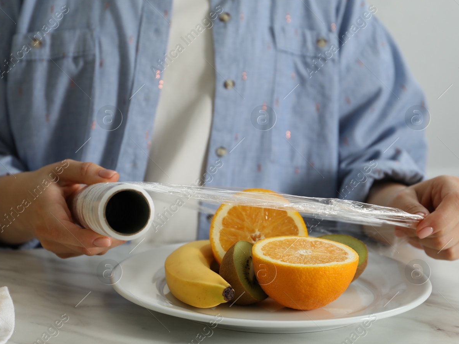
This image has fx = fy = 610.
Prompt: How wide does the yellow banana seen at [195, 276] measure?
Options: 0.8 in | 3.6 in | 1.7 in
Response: 1.7 in

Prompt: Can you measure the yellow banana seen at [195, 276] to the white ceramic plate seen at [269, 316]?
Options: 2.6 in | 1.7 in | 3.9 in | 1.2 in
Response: 2.6 in

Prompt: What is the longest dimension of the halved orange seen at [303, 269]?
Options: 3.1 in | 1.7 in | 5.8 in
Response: 3.1 in

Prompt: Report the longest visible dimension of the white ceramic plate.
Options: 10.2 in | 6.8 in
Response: 10.2 in

